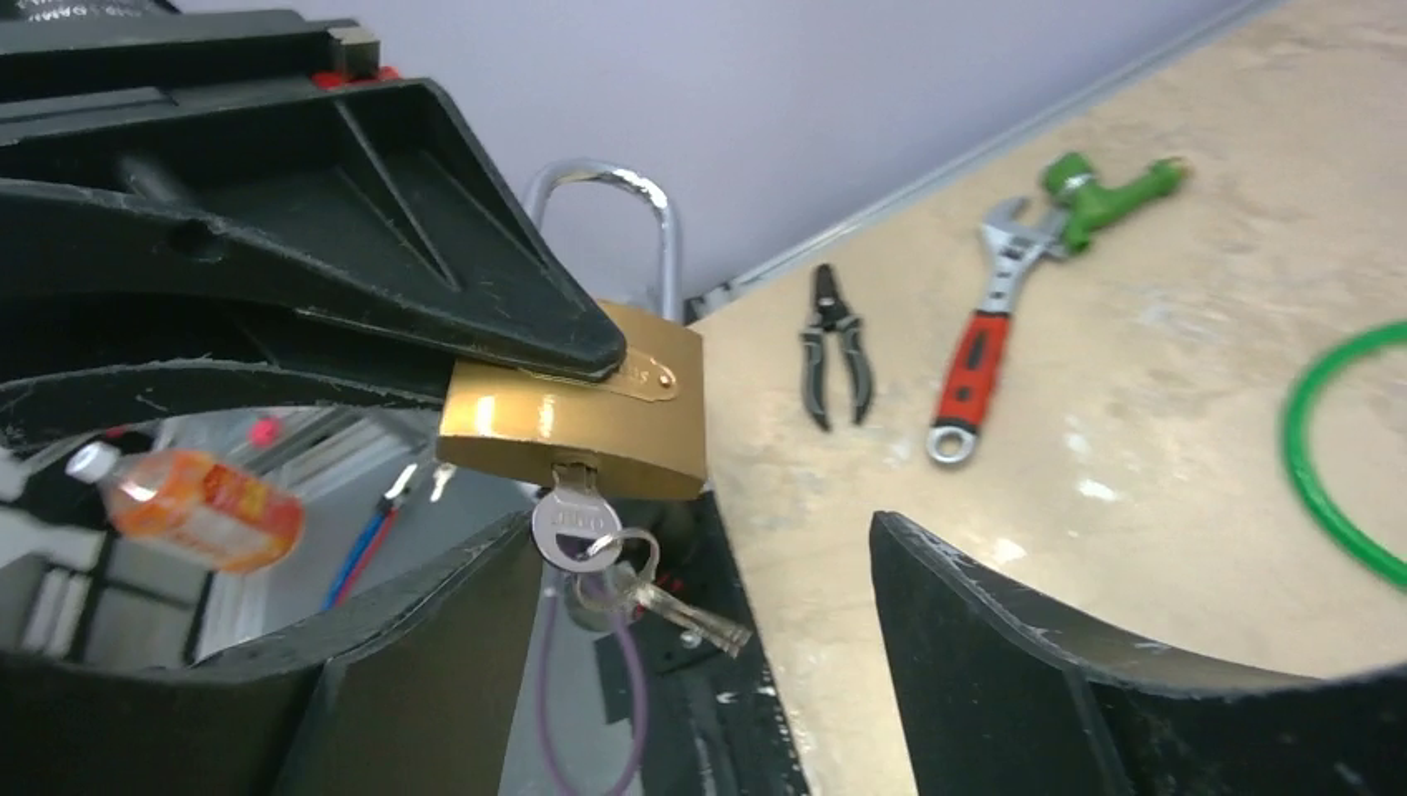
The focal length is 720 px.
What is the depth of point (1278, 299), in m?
0.48
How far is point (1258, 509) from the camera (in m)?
0.43
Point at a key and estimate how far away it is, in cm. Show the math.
Location: (573, 514)
Edge pixels: (552, 490), (600, 571)
Apparent size = sqrt((600 - 552)**2 + (571 - 490)**2) = 94 px
Actual size ~ 1.9 cm
Depth = focal length * actual size / apparent size = 720 * 1.9 / 94 = 14.6 cm
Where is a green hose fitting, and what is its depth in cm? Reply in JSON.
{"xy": [1097, 203], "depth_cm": 55.9}
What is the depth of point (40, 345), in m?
0.14
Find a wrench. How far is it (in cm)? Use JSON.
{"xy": [1017, 244], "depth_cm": 58.4}
